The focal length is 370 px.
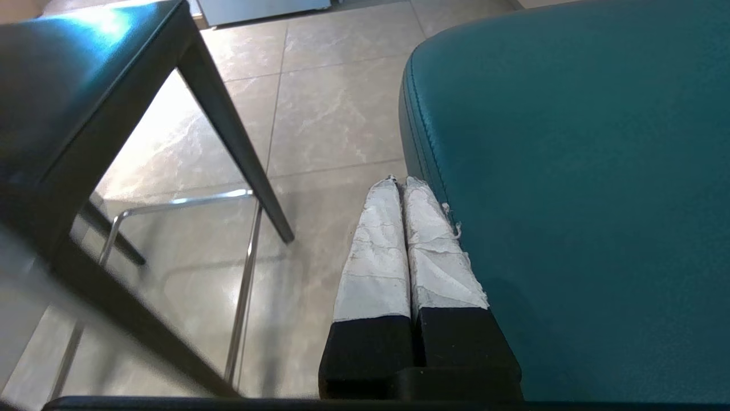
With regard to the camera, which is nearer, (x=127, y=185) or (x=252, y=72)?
(x=127, y=185)

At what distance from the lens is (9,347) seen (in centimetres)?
78.8

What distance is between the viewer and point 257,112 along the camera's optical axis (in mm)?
1288

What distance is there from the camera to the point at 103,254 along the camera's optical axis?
90.3 cm

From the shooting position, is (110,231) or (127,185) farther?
(127,185)

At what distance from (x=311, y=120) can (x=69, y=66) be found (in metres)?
0.875

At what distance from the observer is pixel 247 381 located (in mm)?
708

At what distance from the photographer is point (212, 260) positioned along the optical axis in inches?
35.36

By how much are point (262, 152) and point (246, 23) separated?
98.2 cm

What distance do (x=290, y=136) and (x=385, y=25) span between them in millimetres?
795

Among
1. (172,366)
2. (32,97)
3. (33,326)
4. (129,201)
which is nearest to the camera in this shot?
(32,97)

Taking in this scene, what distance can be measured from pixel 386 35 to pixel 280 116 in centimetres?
64.8

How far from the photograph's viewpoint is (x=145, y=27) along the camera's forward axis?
421mm

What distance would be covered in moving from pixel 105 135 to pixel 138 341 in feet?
0.659

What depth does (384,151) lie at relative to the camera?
1.099m

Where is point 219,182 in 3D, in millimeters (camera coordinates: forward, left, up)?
(1080, 428, 82)

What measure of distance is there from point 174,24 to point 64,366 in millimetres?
732

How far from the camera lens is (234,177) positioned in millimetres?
1088

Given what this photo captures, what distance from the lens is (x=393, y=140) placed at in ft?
3.697

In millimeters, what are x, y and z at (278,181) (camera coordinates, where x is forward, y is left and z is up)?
(1055, 251, 83)

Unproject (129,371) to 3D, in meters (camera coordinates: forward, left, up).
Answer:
(0.736, 0.476, -0.322)

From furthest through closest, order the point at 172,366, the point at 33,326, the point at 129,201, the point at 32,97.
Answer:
the point at 129,201 > the point at 33,326 > the point at 172,366 > the point at 32,97
